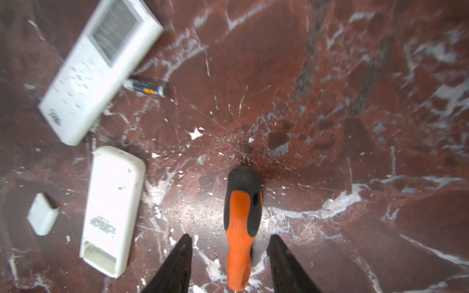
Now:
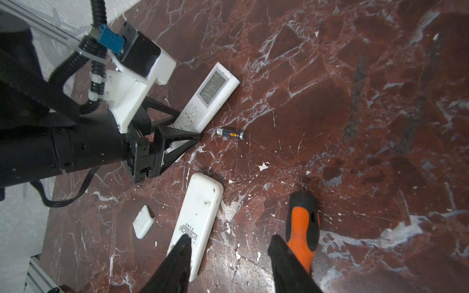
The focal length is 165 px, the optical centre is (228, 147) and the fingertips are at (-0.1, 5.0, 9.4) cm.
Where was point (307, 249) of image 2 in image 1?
[247, 236]
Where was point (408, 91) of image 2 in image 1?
[376, 27]
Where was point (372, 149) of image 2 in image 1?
[325, 108]
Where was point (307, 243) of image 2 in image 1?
[248, 230]
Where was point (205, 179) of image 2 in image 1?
[114, 156]
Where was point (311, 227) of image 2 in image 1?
[252, 212]
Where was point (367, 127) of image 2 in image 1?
[324, 79]
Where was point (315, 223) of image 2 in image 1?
[258, 204]
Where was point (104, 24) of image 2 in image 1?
out of view
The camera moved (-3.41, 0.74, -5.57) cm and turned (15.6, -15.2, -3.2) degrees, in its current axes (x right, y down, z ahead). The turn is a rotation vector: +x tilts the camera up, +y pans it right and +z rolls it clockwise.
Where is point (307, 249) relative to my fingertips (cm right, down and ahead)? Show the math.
Same point in image 1: (247, 236)
Lens distortion: small
Corrected for the turn = (247, 236) rotated by (-15.6, 15.2, 3.2) degrees = (296, 320)
Parallax in y = 320 - 249 = 71 px
Pixels from centre = 320 - 147 = 173 px
Depth = (focal length × move down - pixels from centre × move ahead) / parallax = (165 × 0.74 - 173 × (-5.57)) / 71 = (122.1 - (-963.61)) / 71 = 1085.71 / 71 = 15.3 cm
Right of the camera ≈ 7.4 cm
Down from the camera ≈ 8.8 cm
Offset = (right, down, depth) - fingertips = (7.4, 8.8, 15.3) - (-0.1, 5.0, 9.4) = (7.5, 3.8, 5.9) cm
Between the fingers? no
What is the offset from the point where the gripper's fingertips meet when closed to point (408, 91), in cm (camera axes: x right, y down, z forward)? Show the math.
Same point in image 1: (376, 27)
Lens distortion: small
Corrected for the turn = (376, 27) rotated by (-15.6, 15.2, 3.2) degrees = (450, 70)
Parallax in x = 450 - 408 = 42 px
Pixels from centre = 450 - 228 = 222 px
Depth = (focal length × move right - pixels from centre × move ahead) / parallax = (165 × (-3.41) - 222 × (-5.57)) / 42 = (-562.65 - (-1236.54)) / 42 = 673.89 / 42 = 16.0 cm
Right of the camera ≈ 17.5 cm
Down from the camera ≈ -5.1 cm
Offset = (right, down, depth) - fingertips = (17.5, -5.1, 16.0) - (-0.1, 5.0, 9.4) = (17.6, -10.1, 6.6) cm
Between the fingers? no
